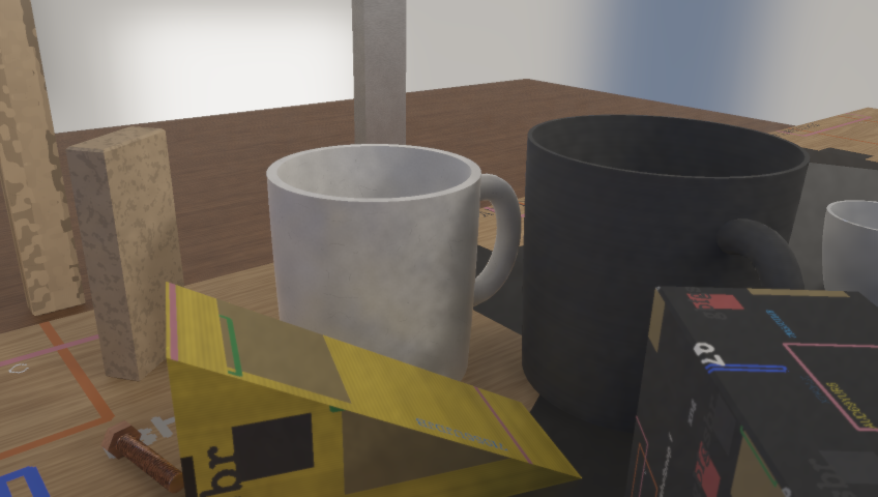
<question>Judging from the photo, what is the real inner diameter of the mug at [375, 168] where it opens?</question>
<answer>roughly 0.065 meters</answer>
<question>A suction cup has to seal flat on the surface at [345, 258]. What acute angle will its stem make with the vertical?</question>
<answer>roughly 90 degrees</answer>
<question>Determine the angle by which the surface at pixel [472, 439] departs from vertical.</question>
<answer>roughly 61 degrees</answer>
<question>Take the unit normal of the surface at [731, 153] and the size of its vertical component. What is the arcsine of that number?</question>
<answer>roughly 1 degree</answer>
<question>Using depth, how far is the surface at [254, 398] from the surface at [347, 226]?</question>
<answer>roughly 0.066 meters</answer>
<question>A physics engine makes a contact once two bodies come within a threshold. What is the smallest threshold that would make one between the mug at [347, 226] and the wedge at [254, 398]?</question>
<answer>roughly 0.009 meters</answer>
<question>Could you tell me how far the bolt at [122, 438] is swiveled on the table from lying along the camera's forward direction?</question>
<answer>roughly 52 degrees</answer>
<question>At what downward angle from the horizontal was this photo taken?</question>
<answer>roughly 22 degrees</answer>
